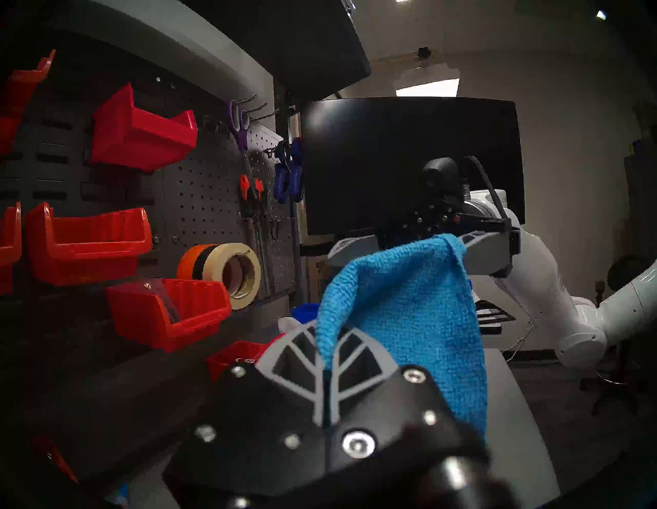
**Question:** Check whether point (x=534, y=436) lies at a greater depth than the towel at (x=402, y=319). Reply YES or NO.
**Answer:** YES

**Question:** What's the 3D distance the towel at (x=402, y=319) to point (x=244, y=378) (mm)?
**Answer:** 80

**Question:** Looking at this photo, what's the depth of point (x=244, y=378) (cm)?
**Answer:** 8

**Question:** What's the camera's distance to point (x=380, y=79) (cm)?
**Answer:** 192

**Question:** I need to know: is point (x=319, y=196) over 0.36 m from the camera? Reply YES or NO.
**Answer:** YES

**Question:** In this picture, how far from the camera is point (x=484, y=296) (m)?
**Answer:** 2.18

